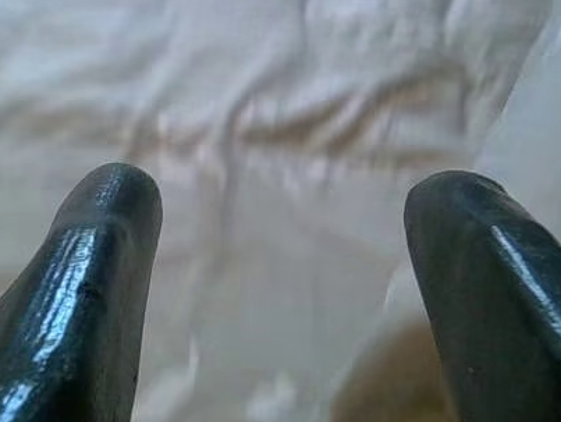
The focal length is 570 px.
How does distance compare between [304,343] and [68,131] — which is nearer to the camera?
[304,343]

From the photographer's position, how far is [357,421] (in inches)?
11.62

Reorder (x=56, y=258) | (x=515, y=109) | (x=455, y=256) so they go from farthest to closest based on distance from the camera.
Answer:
(x=515, y=109)
(x=455, y=256)
(x=56, y=258)

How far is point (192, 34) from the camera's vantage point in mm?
507

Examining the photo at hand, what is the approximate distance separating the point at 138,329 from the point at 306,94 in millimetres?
399

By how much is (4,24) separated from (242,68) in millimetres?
234

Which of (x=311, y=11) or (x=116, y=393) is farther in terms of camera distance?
(x=311, y=11)

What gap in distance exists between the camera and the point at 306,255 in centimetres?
37.9

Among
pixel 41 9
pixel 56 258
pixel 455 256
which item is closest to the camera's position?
pixel 56 258

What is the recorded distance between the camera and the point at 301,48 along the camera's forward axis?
50.4cm

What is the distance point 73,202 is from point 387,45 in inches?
18.68

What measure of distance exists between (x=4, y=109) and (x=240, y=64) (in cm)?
20.1

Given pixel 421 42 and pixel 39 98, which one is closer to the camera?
pixel 39 98

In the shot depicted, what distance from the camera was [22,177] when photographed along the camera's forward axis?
0.400 metres

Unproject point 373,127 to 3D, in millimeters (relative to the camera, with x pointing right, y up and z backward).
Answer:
(73, 67, -449)

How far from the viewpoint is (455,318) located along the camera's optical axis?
0.089m

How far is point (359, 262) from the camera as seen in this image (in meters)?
0.378

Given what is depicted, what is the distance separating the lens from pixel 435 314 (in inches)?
3.88

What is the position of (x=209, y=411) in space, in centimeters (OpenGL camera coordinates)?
(-4.0, -11.0, -31.5)

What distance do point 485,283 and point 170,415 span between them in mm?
271

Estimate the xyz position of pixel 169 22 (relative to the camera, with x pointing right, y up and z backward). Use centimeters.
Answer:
(-10.7, 17.9, -51.4)

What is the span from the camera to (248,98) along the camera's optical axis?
1.504 feet

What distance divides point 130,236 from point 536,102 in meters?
0.358
